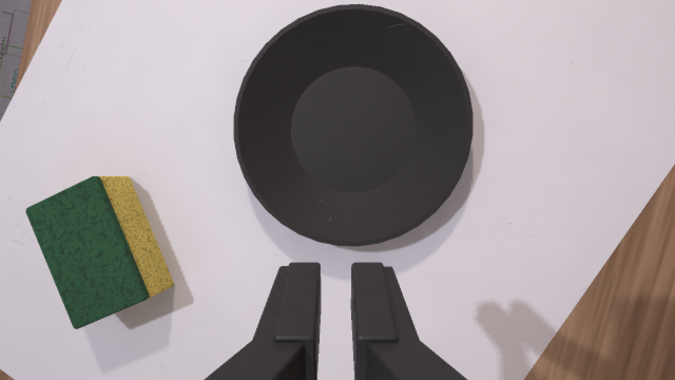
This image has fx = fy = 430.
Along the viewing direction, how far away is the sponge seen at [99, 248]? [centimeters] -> 27.0
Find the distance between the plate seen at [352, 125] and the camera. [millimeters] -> 279
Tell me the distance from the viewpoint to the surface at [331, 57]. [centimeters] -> 27.6
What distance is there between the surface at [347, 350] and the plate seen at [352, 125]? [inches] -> 6.0
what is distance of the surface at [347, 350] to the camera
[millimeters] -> 289
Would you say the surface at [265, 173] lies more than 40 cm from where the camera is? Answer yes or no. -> No.
